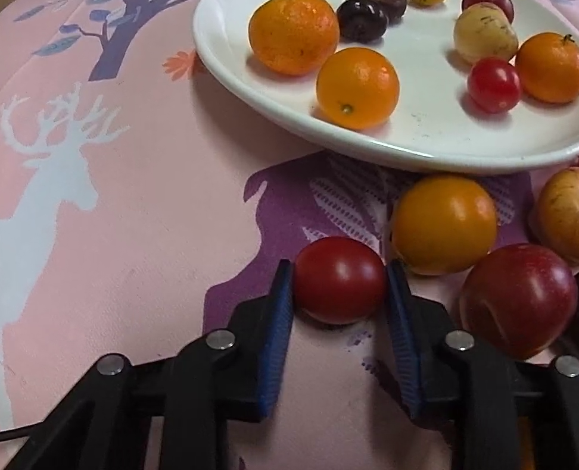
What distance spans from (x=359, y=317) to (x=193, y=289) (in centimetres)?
6.2

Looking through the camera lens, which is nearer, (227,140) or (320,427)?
(320,427)

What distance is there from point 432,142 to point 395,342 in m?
0.097

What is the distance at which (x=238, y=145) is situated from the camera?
0.170m

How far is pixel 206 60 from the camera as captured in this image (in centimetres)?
14.5

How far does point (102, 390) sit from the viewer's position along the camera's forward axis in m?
0.068

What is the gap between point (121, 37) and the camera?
229 millimetres

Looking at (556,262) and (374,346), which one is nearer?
(556,262)

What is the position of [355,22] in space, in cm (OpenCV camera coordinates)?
(3.6, -12.2, 18.4)

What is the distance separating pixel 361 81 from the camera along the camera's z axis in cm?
13.3

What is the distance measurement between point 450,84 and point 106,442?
0.700ft

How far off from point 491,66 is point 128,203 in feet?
0.607

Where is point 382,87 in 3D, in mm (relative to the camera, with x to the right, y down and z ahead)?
(37, -59, 135)

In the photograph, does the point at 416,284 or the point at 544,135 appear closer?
the point at 416,284

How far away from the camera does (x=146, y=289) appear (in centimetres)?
13.5

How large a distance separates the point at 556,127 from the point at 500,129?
0.118 feet

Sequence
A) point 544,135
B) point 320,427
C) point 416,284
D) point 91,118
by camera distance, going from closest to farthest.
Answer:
point 320,427 < point 416,284 < point 544,135 < point 91,118

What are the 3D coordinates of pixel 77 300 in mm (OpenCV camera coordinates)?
(-87, 30, 131)

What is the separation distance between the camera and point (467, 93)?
17.3cm

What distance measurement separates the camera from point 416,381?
72mm

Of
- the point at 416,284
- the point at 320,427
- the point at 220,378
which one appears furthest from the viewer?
the point at 416,284

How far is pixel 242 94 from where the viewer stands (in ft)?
0.434

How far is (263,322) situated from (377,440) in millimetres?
58
